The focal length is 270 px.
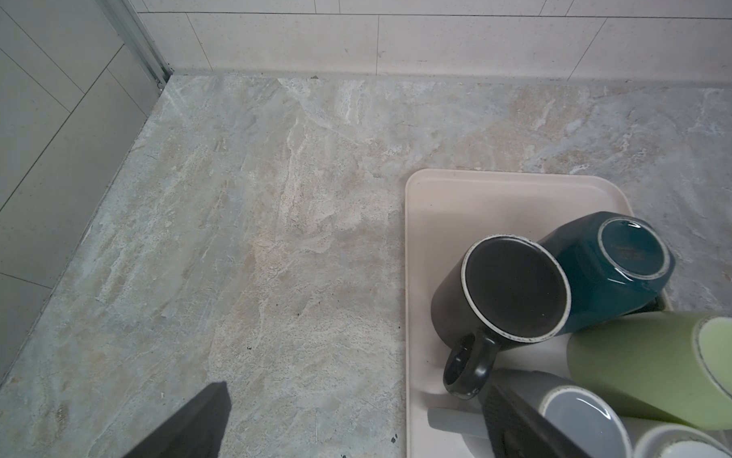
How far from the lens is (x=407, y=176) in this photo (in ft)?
1.208

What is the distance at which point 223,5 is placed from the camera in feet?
1.383

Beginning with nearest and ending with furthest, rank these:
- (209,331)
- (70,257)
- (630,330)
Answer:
(630,330), (209,331), (70,257)

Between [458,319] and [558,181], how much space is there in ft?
0.837

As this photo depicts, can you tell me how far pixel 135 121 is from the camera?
1.458 feet

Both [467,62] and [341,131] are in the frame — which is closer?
[341,131]

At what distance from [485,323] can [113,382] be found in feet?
1.151

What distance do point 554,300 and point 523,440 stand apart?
0.506 ft

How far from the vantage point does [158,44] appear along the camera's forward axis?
1.541 feet

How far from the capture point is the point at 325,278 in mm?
304

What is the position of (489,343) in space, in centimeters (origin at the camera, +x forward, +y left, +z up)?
(19.5, -8.8, -7.7)

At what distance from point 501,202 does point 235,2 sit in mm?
479

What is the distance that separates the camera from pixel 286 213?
0.342 metres

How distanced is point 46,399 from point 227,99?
410mm

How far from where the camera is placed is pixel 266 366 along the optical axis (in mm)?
264

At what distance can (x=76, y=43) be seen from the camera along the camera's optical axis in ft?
1.171

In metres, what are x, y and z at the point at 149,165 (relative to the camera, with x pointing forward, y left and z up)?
(0.378, 0.309, 0.084)

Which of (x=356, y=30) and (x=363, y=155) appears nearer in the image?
(x=363, y=155)

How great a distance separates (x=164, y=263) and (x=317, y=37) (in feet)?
1.292

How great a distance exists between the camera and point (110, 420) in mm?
243

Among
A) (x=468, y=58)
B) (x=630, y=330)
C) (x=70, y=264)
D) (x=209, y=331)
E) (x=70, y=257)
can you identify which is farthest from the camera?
(x=468, y=58)

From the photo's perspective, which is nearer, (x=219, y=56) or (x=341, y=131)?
(x=341, y=131)

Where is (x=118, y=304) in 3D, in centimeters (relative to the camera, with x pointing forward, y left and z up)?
(29.1, 27.7, -7.9)
